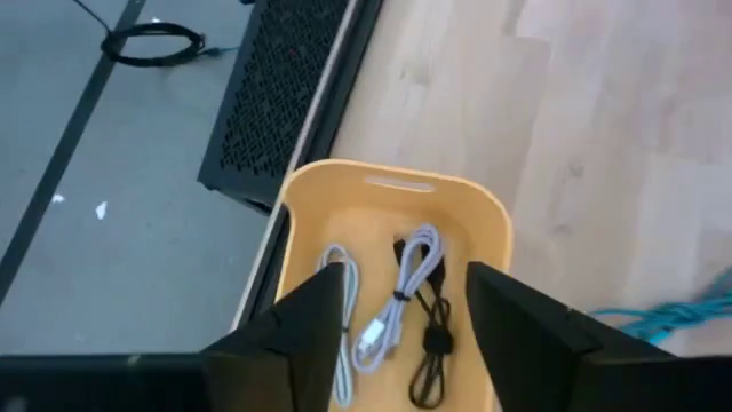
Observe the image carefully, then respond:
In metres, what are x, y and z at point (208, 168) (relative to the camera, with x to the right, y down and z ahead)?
(-0.268, -0.069, 0.617)

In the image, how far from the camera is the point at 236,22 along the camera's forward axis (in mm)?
1329

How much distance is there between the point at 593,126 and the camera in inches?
12.02

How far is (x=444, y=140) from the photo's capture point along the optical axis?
0.31 m

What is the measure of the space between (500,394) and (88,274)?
1.45m

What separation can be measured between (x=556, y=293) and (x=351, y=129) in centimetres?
21.1

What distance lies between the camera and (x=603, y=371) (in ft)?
0.17

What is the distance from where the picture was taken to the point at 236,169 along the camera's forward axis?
0.61 meters

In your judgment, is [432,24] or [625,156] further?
[432,24]

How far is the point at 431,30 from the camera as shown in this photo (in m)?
0.34

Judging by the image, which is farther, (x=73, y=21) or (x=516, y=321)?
(x=73, y=21)

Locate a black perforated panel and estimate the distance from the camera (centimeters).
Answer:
[285, 79], 63.7 centimeters

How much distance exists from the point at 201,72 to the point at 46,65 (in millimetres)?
623

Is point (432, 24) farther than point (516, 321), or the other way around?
point (432, 24)

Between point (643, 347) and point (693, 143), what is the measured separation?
329mm

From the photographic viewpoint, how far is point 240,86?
641 mm

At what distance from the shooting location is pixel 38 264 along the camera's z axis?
1.20m

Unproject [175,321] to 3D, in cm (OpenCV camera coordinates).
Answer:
(-58.8, 33.7, 111.6)
